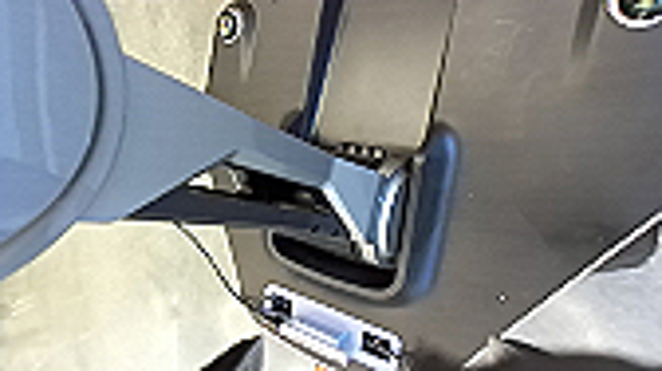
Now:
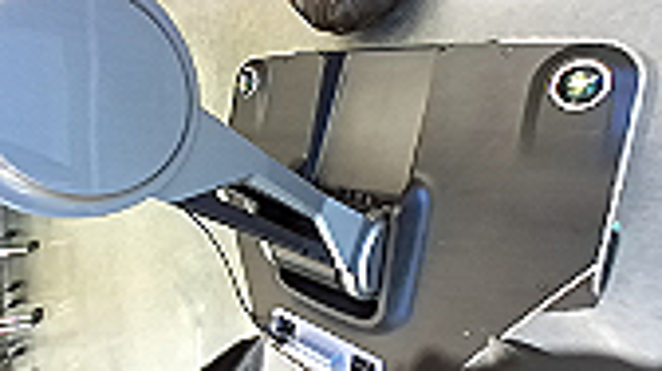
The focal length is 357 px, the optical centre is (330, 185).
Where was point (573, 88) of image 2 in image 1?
[639, 1]
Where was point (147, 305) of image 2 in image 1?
[117, 296]
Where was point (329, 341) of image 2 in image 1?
[333, 318]
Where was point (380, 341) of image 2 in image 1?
[396, 315]
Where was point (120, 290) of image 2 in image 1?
[85, 281]
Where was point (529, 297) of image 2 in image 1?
[585, 252]
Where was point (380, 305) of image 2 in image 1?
[398, 274]
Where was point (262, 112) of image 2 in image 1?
[247, 60]
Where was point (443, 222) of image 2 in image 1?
[473, 172]
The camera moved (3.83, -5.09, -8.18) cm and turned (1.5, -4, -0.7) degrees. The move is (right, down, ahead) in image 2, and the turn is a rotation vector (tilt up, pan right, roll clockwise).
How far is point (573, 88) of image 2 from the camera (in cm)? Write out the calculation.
Same point in image 1: (639, 1)
Lens distortion: small
With the camera's turn undone = (639, 1) rotated by (-1.5, 4, 0.7) degrees = (683, 5)
Shift in x = 683 − 573 = 110 px
Pixels from centre = 683 − 330 = 353 px
Depth = (focal length × move right − pixels from centre × move ahead) / shift = (357 × 3.83 − 353 × (-8.18)) / 110 = (1367.31 − (-2887.54)) / 110 = 4254.85 / 110 = 38.7 cm
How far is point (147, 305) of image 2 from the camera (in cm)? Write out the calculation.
Same point in image 1: (117, 296)
Lens distortion: small
With the camera's turn undone = (117, 296) rotated by (-1.5, 4, 0.7) degrees = (147, 299)
Shift in y = 299 − 305 = -6 px, too small to triangulate
Depth by eye ≈ 151.4 cm
